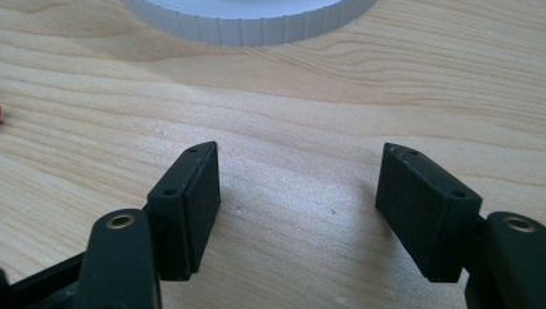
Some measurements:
From this vantage point, how far off is point (x=508, y=225)? Tell me briefly. That's 61mm.
Kindly provide the distance between point (x=486, y=26) and point (x=417, y=210). Tell me briefly. 137mm
If I'm looking through this camera, how far away is point (x=371, y=151)? Tell me briefly. 118mm, roughly.
